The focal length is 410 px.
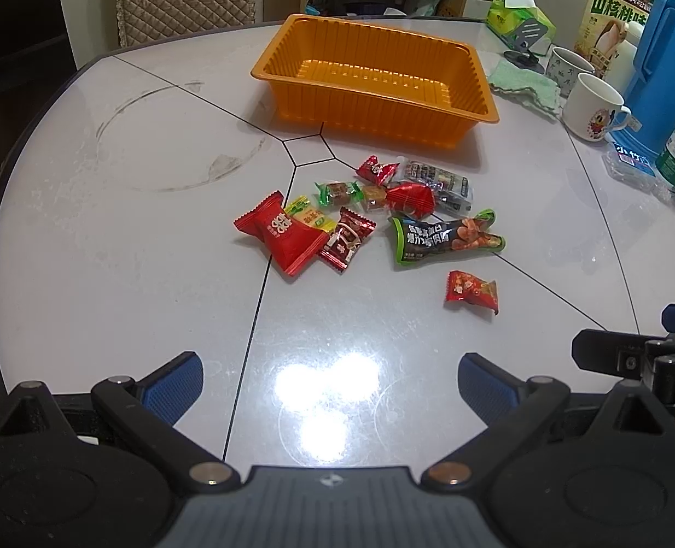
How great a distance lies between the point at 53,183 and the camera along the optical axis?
369 millimetres

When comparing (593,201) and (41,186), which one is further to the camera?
(593,201)

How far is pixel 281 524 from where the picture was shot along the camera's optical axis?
0.05 m

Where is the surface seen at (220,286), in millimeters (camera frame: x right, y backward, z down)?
(-96, -327, 10)

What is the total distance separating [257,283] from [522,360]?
0.23 metres

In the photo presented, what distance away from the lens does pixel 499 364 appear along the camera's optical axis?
12.37 inches

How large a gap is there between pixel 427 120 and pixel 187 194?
27.0cm

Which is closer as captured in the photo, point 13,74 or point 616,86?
point 616,86

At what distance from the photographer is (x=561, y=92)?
1.959 feet

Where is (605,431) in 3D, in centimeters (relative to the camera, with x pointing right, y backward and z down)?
(5.4, -6.5, 3.2)

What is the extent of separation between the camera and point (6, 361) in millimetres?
258

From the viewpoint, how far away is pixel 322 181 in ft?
1.33

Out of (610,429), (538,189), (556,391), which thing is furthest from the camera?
(538,189)

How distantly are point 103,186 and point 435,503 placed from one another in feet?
1.42

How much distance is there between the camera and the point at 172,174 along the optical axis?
15.42 inches

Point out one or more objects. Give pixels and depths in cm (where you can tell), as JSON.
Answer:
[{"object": "empty orange tray", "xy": [467, 100], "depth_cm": 47.1}, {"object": "green cloth", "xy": [528, 84], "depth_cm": 55.2}, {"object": "red packet", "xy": [284, 234], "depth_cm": 33.0}, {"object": "grey packet", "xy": [443, 185]}, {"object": "carton", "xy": [612, 16], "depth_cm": 54.3}, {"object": "green-and-black pouch", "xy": [443, 237], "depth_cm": 35.0}]

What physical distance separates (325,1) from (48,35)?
214.5cm

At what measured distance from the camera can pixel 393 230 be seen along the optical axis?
380 mm
